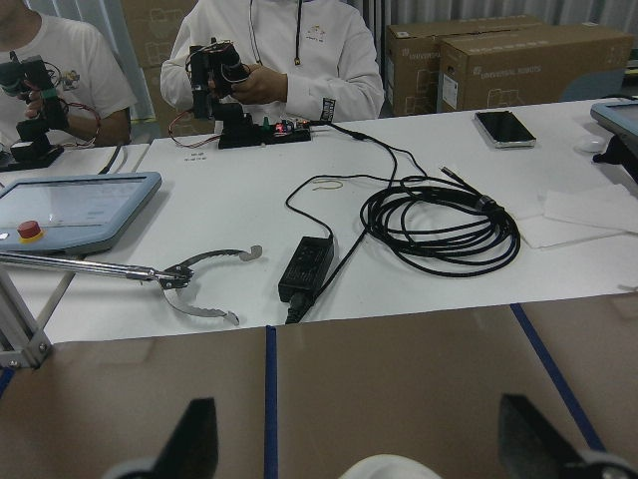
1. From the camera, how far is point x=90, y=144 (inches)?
Estimated at 42.4 inches.
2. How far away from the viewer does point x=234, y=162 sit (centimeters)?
The depth is 92.2 centimeters.
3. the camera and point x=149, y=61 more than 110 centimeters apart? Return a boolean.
True
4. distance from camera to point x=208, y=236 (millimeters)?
Somewhere near 718 millimeters.
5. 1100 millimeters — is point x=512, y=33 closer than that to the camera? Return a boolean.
False
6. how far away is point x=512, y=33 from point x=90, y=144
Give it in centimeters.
Best guess: 236.4 centimeters.
